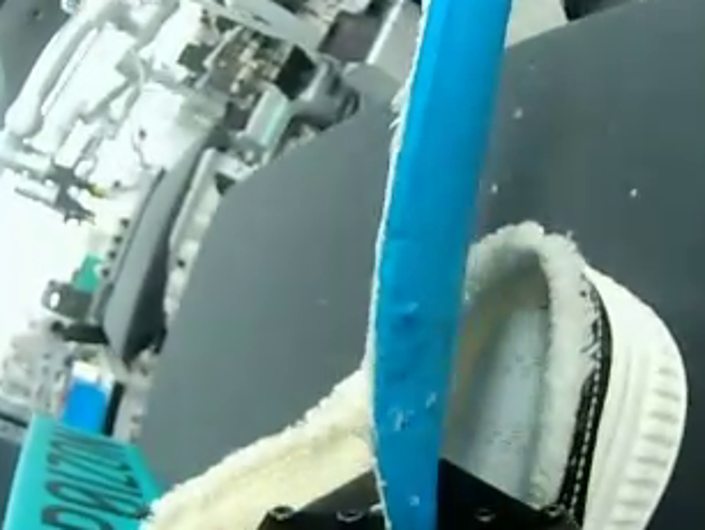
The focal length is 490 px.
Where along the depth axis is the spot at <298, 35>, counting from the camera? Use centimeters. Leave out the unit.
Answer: 199.6
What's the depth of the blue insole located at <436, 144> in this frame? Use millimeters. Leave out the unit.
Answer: 66
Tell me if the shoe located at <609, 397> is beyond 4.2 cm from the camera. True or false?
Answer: true
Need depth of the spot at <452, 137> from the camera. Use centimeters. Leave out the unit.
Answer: 6.6
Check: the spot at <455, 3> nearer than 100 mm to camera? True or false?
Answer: true
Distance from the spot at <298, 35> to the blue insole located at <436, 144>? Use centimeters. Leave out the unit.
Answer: 219.0
